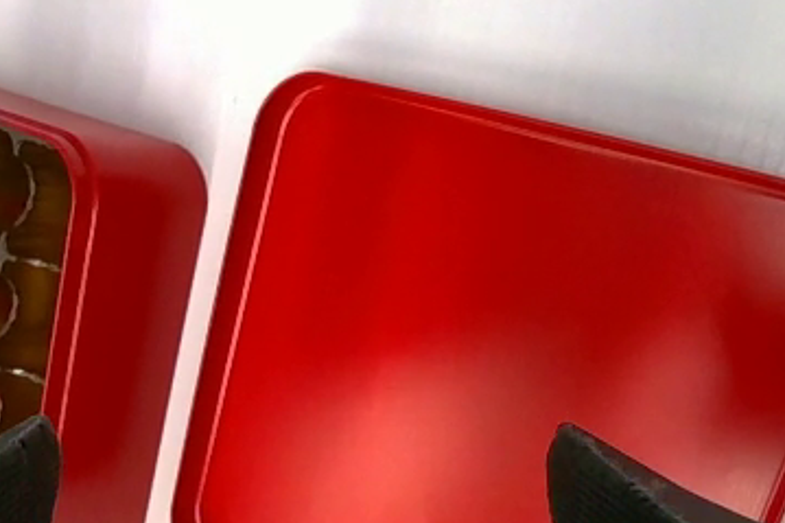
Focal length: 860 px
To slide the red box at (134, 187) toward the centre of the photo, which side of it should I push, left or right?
Left

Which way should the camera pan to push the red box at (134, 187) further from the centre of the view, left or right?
Right

